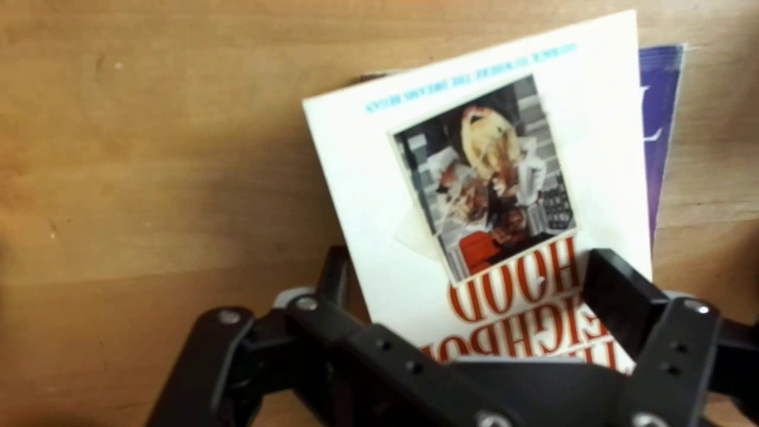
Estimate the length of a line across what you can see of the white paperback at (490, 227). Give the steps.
Actual size ≈ 10.2 cm
Edges: (354, 264), (645, 185)
Apparent size = √((645 - 354)² + (264 - 185)²) = 302 px
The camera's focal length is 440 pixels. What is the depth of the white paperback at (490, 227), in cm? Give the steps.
Distance = focal length × actual size / apparent size = 440 × 10.2 / 302 = 14.9 cm
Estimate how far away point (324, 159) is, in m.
0.134
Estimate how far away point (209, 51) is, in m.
0.163
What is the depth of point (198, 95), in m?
0.168
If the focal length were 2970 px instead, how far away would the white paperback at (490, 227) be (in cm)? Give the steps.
Distance = focal length × actual size / apparent size = 2970 × 10.2 / 302 = 100.3 cm
